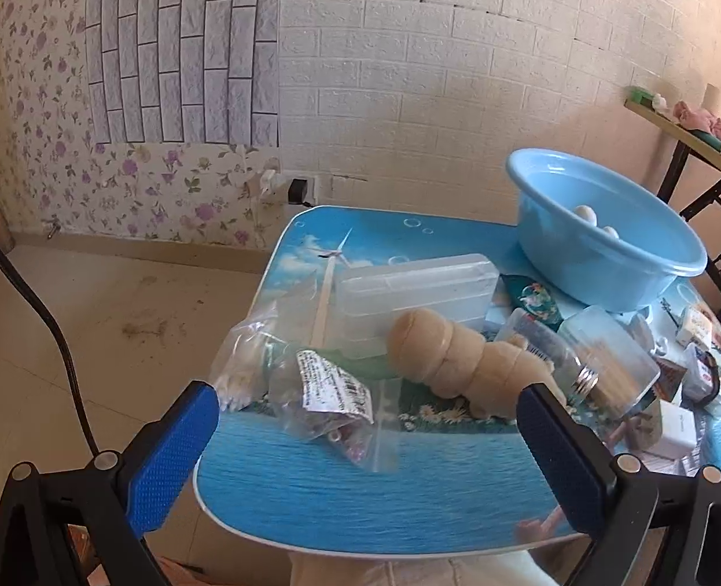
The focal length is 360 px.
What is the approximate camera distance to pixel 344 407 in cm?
17.8

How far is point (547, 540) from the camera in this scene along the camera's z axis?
14.9cm

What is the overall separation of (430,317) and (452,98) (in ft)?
2.348

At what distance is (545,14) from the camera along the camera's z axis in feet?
1.751

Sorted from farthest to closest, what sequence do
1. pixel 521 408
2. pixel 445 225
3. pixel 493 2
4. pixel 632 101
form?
pixel 632 101 → pixel 493 2 → pixel 445 225 → pixel 521 408

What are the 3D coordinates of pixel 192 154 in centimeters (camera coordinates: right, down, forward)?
(-47.8, -38.9, 87.2)

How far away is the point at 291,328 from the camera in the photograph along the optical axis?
0.269 meters

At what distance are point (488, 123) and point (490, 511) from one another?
82.2cm

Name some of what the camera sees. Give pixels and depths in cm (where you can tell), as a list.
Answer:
- clear plastic case (416, 295)
- small jar (555, 353): 21.8 cm
- tan plush (463, 358): 19.7 cm
- label (318, 387): 17.8 cm

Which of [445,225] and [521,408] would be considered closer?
[521,408]

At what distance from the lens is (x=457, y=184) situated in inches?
34.20

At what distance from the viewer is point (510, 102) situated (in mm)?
702

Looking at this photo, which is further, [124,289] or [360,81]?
[124,289]

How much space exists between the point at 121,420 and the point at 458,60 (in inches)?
46.88

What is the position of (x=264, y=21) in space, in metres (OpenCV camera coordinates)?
(-0.227, -0.624, 0.623)

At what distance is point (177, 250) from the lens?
1102mm

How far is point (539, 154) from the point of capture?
1.235 feet

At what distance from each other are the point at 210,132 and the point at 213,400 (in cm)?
93.1
